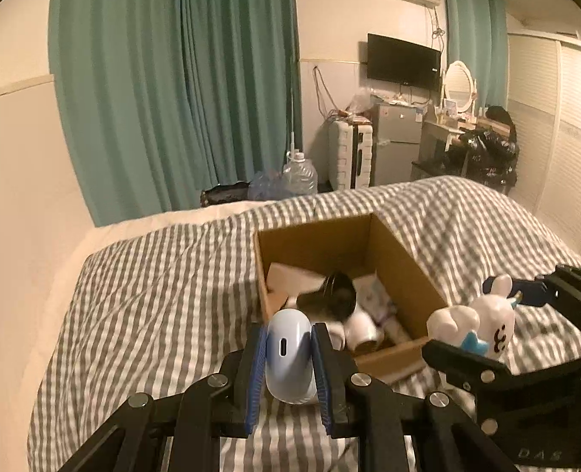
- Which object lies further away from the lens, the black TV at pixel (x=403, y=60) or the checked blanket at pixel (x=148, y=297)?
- I'd go with the black TV.
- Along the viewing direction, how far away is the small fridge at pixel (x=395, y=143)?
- 1.85 metres from the camera.
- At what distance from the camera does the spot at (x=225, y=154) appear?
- Its depth is about 2.22 metres.
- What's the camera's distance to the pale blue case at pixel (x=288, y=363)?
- It's 0.10 metres away.
